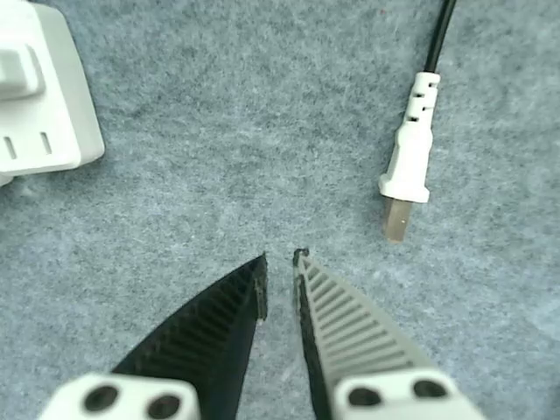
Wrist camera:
> In this picture, how far from the camera is the surface at <229, 179>?
Approximately 14.4 centimeters
> In this picture, how far from the camera is the surface at <199, 318>?
Approximately 10.2 centimeters
> In this picture, how far from the camera is the surface at <150, 28>?
Approximately 12.5 centimeters
> In this picture, how far from the camera is the surface at <427, 331>?
Approximately 16.5 centimeters
